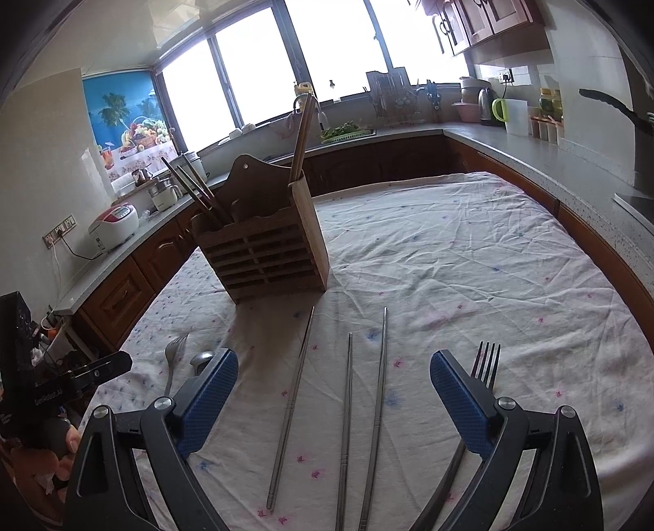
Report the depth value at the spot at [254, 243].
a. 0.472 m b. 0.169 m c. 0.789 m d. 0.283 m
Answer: d
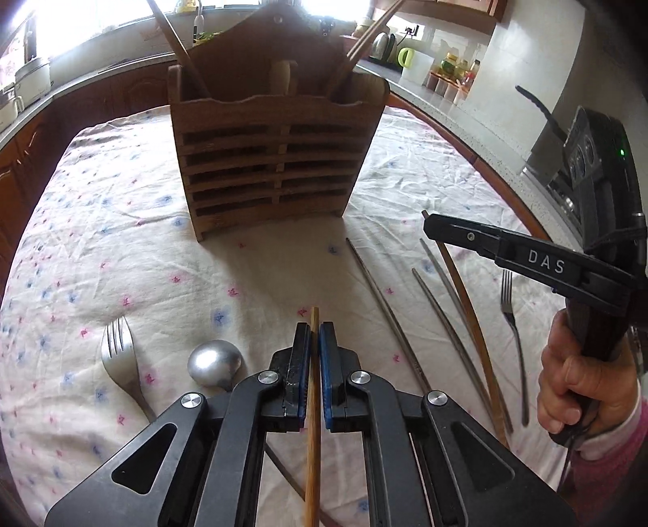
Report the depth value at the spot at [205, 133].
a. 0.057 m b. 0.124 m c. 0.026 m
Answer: b
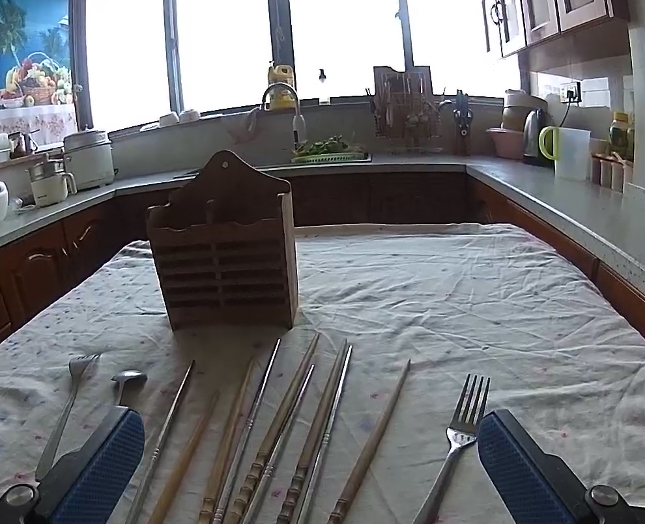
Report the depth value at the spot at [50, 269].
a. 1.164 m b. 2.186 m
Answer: a
